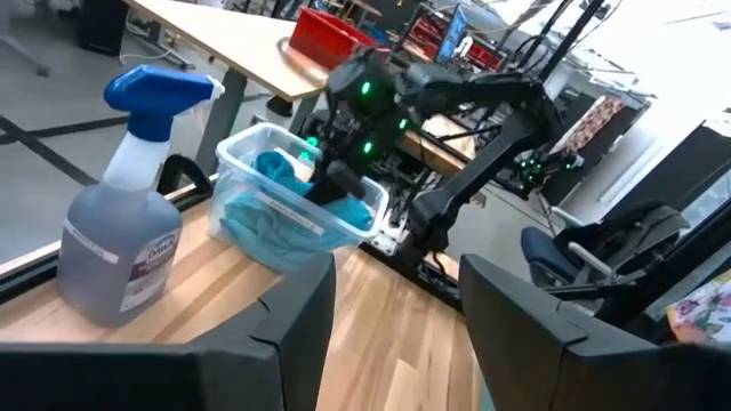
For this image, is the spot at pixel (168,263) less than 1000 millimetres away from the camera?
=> Yes.
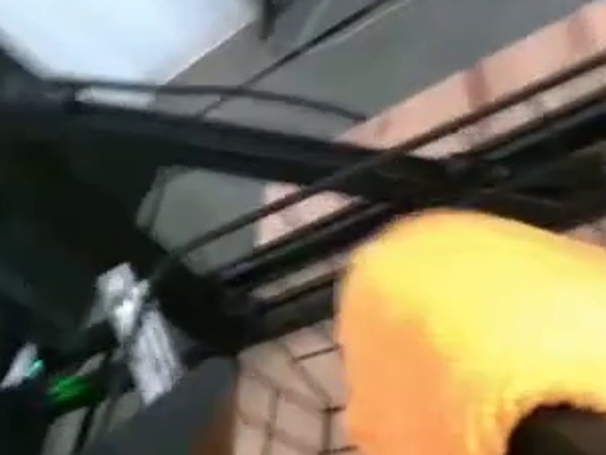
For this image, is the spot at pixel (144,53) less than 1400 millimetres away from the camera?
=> No.
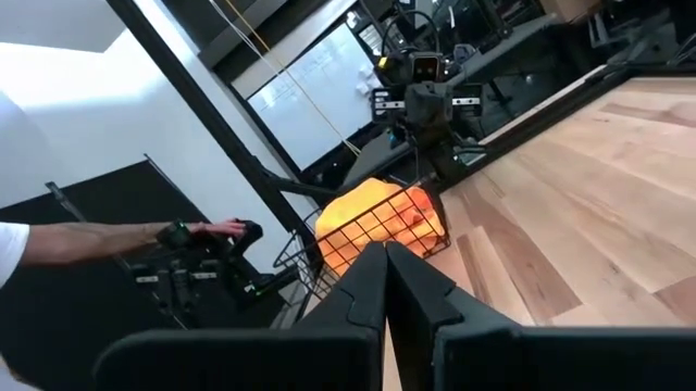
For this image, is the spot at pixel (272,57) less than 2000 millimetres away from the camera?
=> No.
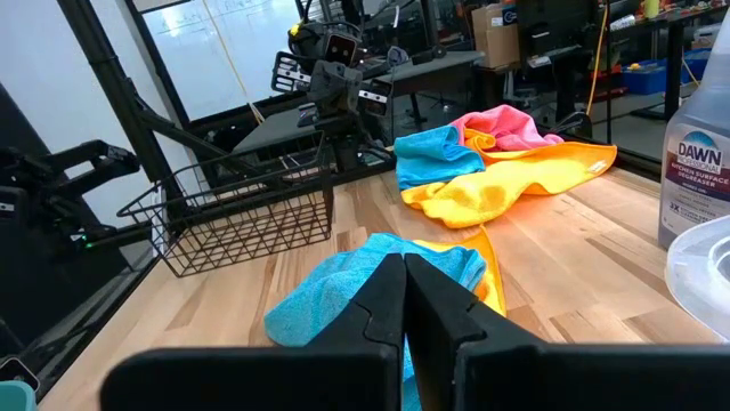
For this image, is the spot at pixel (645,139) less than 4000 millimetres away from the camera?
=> Yes.
